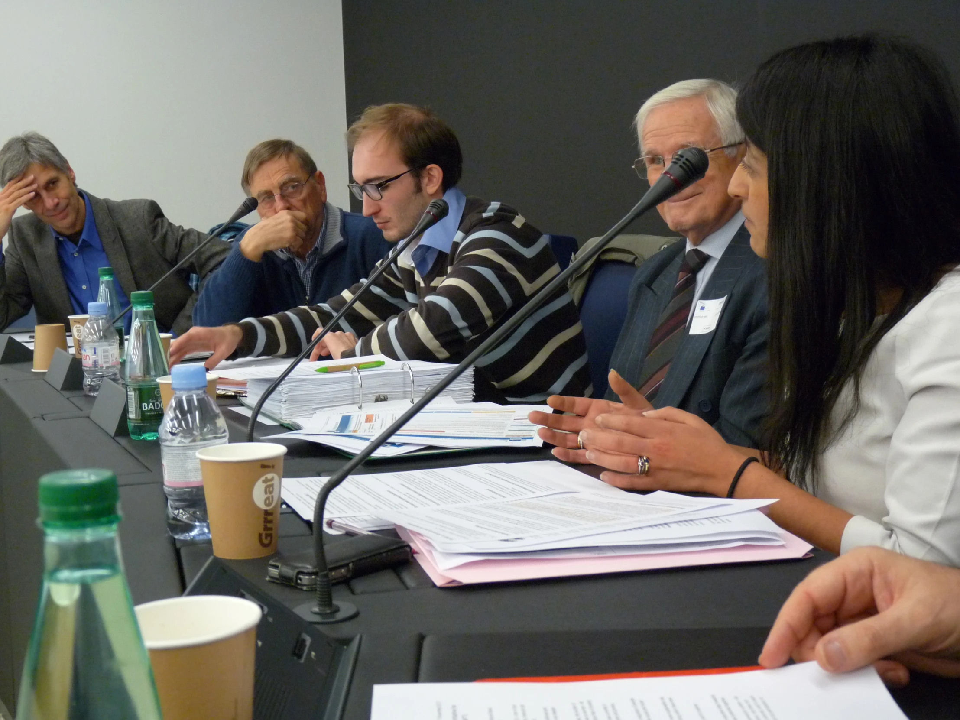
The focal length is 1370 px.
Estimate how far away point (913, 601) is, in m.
0.907
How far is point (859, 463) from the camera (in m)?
1.270
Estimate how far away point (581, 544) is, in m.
1.061
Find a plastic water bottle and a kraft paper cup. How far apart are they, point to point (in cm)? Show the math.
Plastic water bottle: at (183, 445), depth ≈ 114.0 cm
Kraft paper cup: at (243, 497), depth ≈ 105.5 cm
Offset in the image plane ≈ 7.3 cm
Depth offset = 114.0 - 105.5 = 8.5 cm
Total distance = √(offset in the image plane² + depth offset²) = √(7.3² + 8.5²) = 11.2 cm
